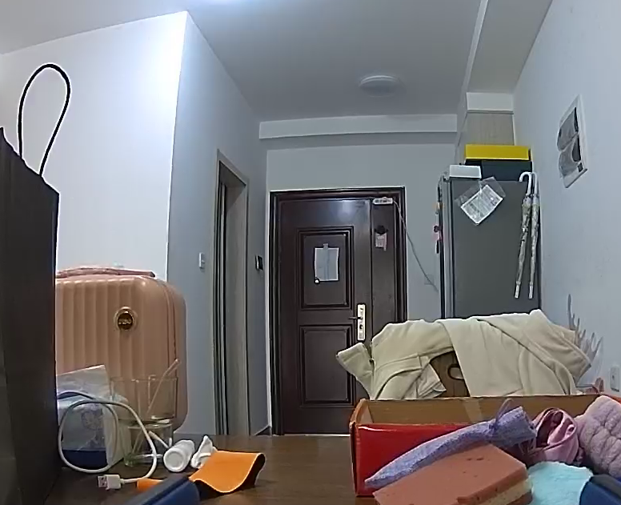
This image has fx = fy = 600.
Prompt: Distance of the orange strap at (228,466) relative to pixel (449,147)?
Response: 4.83 m.

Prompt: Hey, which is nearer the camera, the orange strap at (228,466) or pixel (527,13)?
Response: The orange strap at (228,466).

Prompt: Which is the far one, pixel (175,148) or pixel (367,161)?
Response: Pixel (367,161).

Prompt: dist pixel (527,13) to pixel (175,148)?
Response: 2.03 m.

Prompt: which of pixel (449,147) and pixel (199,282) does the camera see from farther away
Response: Pixel (449,147).

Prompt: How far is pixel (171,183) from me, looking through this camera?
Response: 3.15 m.

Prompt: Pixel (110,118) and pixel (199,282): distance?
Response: 1.12 m.

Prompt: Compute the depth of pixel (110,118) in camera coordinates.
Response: 3.23 m.

